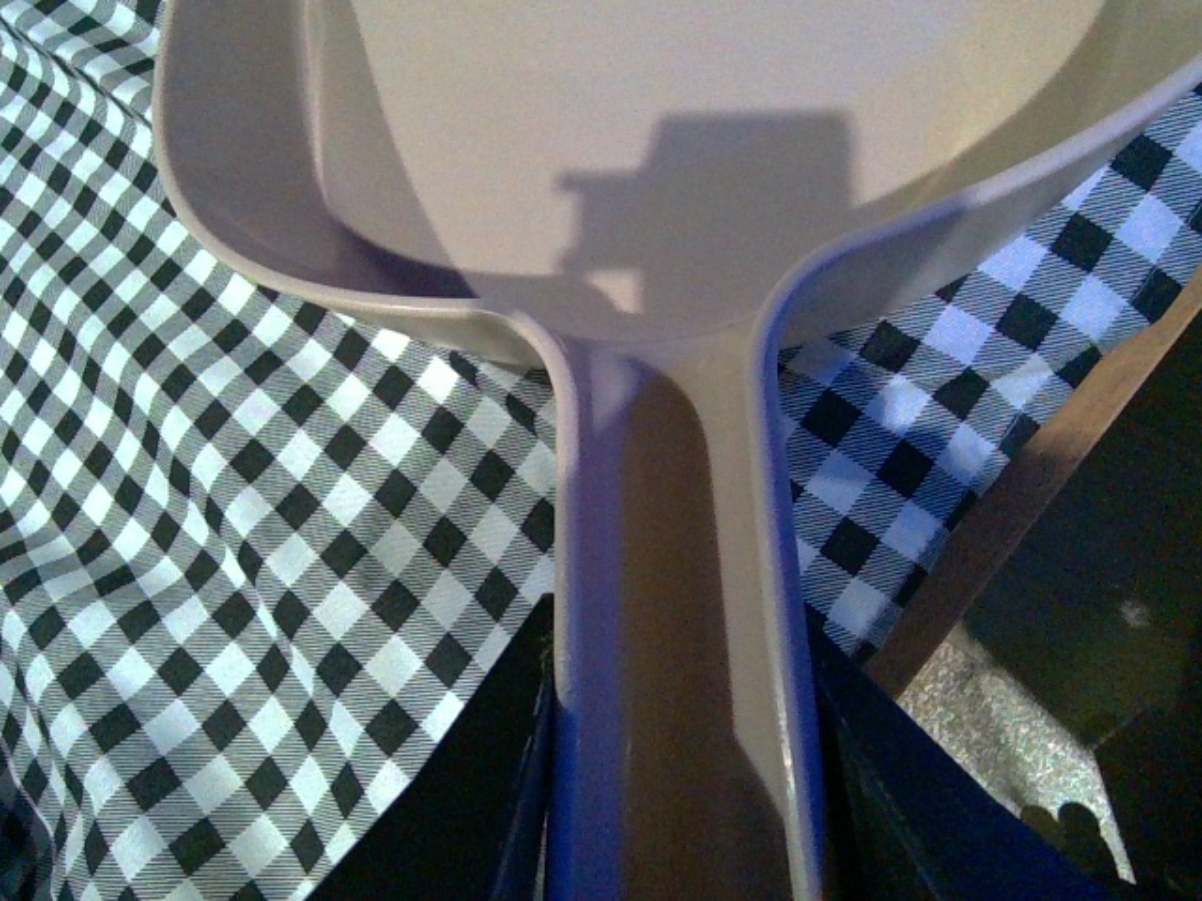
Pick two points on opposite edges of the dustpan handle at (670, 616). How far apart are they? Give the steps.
Actual span ~ 2.7 cm
Edges: (557, 619), (803, 614)
Span in pixels = sqrt((803 - 557)**2 + (619 - 614)**2) = 246 px
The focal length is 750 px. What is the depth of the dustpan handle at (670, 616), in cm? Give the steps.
Depth = focal length * actual span / span in pixels = 750 * 2.7 / 246 = 8.2 cm
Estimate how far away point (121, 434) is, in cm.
23.2
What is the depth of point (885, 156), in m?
0.16
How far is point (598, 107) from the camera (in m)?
0.18
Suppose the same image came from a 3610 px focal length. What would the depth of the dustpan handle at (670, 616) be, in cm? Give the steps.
Depth = focal length * actual span / span in pixels = 3610 * 2.7 / 246 = 39.6 cm
